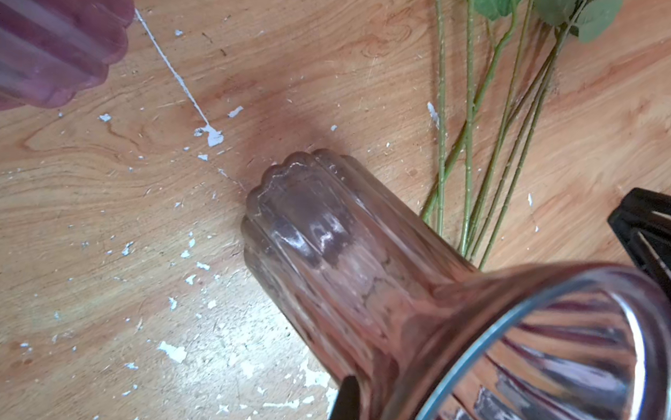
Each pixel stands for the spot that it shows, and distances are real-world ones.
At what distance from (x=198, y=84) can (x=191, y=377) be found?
18.9cm

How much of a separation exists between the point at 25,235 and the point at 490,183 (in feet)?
1.115

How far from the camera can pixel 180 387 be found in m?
0.273

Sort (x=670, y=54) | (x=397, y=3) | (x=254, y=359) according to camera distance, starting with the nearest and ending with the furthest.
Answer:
1. (x=397, y=3)
2. (x=254, y=359)
3. (x=670, y=54)

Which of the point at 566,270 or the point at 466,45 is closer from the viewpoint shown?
the point at 566,270

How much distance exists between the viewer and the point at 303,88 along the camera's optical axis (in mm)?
254

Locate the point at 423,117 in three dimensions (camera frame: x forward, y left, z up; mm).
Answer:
(289, -74, 72)

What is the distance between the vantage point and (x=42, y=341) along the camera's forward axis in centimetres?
23.9

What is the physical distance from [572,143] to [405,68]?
0.213 metres

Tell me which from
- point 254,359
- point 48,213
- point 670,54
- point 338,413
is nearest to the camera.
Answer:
point 338,413

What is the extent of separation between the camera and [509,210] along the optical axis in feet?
1.122

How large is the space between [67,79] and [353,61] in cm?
16.7

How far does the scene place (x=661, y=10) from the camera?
358 millimetres

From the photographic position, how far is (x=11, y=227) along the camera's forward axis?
0.726 feet

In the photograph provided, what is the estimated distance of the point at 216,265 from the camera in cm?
26.2

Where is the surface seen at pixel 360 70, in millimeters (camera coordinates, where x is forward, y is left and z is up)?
(264, -20, 98)

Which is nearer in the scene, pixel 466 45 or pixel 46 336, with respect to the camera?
pixel 46 336

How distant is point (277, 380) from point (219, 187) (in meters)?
0.150

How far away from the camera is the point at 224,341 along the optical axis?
276 mm

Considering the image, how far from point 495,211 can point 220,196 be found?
9.77 inches

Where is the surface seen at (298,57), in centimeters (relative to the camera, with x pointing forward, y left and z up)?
(24.8, 2.5, 9.9)

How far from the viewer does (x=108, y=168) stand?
229mm

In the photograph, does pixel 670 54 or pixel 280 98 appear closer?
pixel 280 98
